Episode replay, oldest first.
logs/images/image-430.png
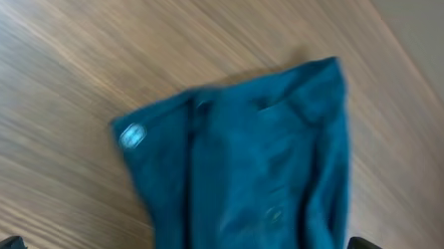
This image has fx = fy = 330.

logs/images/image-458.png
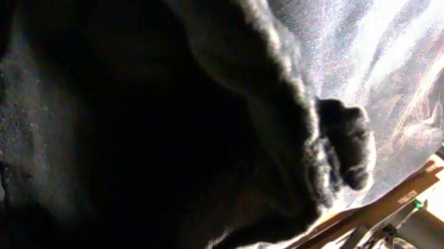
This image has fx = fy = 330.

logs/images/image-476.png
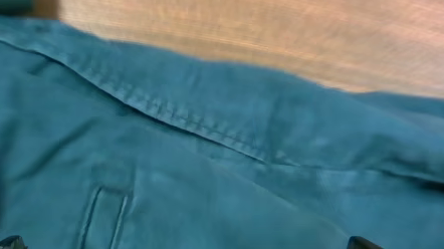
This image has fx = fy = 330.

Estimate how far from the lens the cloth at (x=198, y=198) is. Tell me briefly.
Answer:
It's about 210 millimeters away.
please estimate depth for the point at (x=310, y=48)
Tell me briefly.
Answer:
260 millimeters.
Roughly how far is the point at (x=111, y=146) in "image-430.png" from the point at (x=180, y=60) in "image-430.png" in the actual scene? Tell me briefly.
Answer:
It's about 115 millimeters.
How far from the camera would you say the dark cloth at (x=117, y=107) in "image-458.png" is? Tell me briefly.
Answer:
I'd say 91 millimeters.
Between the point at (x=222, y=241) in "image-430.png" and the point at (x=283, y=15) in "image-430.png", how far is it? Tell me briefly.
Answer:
About 291 millimeters apart.
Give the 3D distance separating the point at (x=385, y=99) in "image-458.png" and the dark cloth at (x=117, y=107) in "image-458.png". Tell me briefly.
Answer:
It's about 180 millimeters.
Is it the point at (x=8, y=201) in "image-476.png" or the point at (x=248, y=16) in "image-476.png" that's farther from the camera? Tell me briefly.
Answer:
The point at (x=248, y=16) in "image-476.png" is farther.
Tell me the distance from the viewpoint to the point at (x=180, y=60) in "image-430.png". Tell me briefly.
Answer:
Looks like 343 millimeters.
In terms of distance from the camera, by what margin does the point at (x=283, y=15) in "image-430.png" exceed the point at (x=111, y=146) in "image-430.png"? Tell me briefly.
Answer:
Around 140 millimeters, I think.
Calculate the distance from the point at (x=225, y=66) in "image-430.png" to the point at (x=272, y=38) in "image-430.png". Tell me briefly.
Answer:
Estimated: 85 millimeters.
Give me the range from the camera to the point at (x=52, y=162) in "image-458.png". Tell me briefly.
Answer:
Roughly 86 millimeters from the viewpoint.
